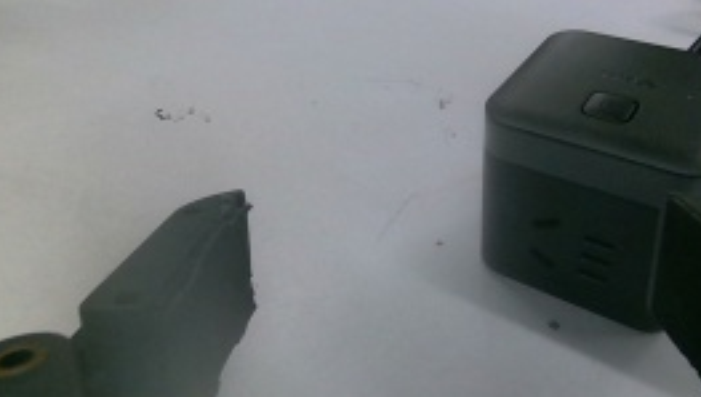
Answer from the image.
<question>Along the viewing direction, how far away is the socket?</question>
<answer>12.9cm</answer>
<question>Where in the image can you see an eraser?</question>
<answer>Eraser not found</answer>
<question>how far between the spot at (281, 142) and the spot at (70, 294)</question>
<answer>9.7cm</answer>
